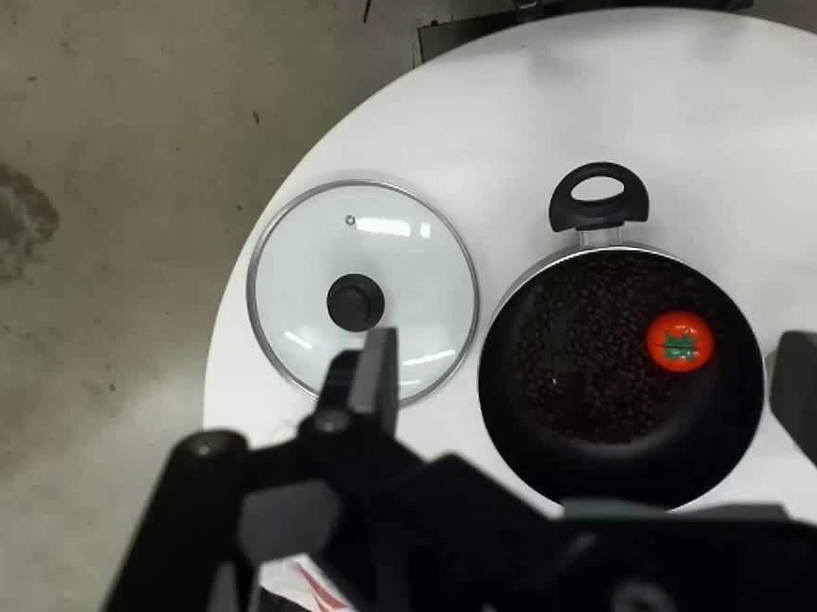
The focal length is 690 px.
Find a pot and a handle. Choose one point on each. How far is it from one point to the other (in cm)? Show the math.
Pot: pixel (617, 428), depth ~ 71.1 cm
Handle: pixel (585, 215), depth ~ 58.1 cm
Offset in the image plane ~ 21.7 cm
Depth offset = 71.1 - 58.1 = 13.0 cm
Total distance = sqrt(offset in the image plane**2 + depth offset**2) = sqrt(21.7**2 + 13.0**2) = 25.3 cm
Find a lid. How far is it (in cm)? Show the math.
Pixel: (360, 264)
Opposite edges: (249, 276), (477, 302)
Size in the image = sqrt((477 - 249)**2 + (302 - 276)**2) = 229 px
Real size ~ 25.7 cm
Depth = focal length * real size / size in the image = 690 * 25.7 / 229 = 77.4 cm
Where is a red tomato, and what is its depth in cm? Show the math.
Pixel: (680, 342)
Opposite edges: (646, 341), (713, 341)
Size in the image = 713 - 646 = 67 px
Real size ~ 6.2 cm
Depth = focal length * real size / size in the image = 690 * 6.2 / 67 = 63.9 cm
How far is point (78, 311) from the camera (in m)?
1.75
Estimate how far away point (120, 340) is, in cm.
174.0
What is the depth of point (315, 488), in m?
0.11
